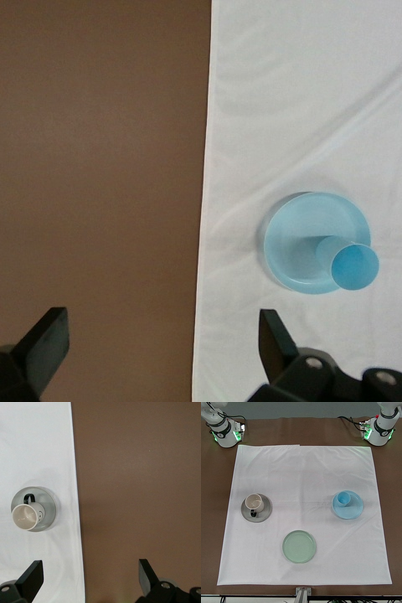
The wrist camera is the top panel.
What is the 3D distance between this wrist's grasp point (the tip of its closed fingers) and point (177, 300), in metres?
0.452

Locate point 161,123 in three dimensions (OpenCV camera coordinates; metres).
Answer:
(-0.067, -0.132, 0.553)

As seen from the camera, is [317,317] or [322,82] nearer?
[322,82]

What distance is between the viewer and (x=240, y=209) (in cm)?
57.7

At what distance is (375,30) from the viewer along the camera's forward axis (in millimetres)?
541

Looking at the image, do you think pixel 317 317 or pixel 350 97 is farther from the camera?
pixel 317 317

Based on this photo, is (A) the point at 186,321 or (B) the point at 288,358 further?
(A) the point at 186,321

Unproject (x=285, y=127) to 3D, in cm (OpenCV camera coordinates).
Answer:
(14.3, -12.6, 55.9)

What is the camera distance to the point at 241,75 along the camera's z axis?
1.791ft

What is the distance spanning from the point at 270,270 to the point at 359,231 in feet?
0.555

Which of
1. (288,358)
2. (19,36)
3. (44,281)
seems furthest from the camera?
(44,281)

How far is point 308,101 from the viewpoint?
1.818 feet

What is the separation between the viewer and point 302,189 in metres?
0.575

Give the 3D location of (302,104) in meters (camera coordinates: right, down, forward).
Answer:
(0.170, -0.162, 0.555)

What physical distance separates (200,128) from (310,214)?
0.798 feet

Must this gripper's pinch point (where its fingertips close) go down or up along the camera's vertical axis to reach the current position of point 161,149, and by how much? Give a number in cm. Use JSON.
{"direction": "up", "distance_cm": 15.3}

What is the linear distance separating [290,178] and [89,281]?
1.335ft

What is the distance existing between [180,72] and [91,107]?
6.44 inches

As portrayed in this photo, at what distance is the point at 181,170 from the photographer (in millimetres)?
565

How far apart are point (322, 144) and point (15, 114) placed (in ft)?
1.745

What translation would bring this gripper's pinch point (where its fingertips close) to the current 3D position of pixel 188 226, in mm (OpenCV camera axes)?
(-4, -19, 416)

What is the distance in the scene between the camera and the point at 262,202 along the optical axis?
0.576 meters

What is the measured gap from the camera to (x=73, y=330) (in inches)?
23.69

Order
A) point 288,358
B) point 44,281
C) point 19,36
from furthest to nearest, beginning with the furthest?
point 44,281, point 19,36, point 288,358

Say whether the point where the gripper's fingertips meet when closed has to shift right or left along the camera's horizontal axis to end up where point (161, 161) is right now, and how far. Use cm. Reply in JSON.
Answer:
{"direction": "left", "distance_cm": 5.0}

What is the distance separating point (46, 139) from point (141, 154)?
0.169 metres

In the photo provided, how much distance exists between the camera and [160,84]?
0.544 m
